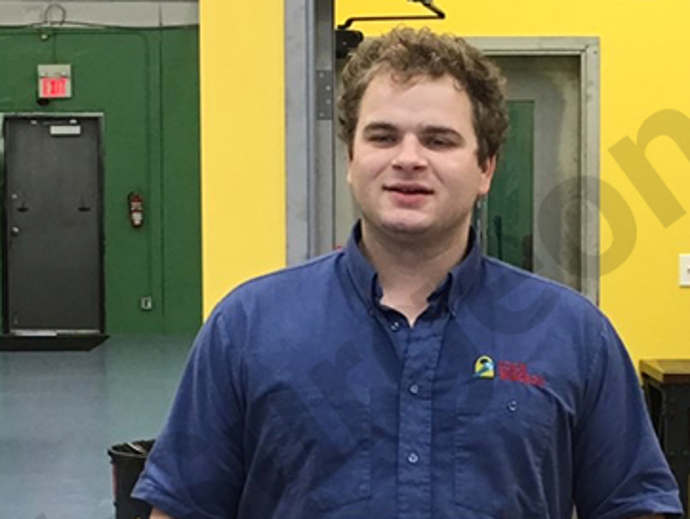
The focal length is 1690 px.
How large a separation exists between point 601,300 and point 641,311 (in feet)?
0.55

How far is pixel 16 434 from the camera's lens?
1151 cm

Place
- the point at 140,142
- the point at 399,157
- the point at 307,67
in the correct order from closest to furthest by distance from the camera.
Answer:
the point at 399,157, the point at 307,67, the point at 140,142

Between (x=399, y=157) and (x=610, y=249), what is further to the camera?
(x=610, y=249)

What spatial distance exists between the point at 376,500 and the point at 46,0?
587 inches

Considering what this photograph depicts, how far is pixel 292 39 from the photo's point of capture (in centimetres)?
493

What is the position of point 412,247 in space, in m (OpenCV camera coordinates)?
(0.10, -0.02, 2.45)

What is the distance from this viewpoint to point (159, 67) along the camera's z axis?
16.7 meters

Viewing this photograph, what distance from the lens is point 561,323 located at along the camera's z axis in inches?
100

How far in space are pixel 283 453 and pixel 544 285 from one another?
49cm

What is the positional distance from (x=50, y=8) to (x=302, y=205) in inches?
488

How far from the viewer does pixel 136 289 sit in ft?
55.6

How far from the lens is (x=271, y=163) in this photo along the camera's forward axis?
496cm

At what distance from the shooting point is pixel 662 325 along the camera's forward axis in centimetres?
670

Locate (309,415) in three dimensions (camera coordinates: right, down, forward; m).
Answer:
(-0.05, 0.23, 2.45)

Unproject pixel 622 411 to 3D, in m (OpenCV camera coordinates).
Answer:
(0.43, 0.23, 2.57)

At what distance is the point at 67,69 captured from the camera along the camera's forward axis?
1680 centimetres

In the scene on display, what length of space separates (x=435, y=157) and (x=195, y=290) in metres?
14.5

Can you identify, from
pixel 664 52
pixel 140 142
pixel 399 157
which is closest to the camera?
pixel 399 157

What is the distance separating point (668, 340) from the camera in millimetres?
6708

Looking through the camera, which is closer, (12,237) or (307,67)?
(307,67)

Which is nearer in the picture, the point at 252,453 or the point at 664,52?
the point at 252,453

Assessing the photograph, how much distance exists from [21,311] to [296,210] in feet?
41.1
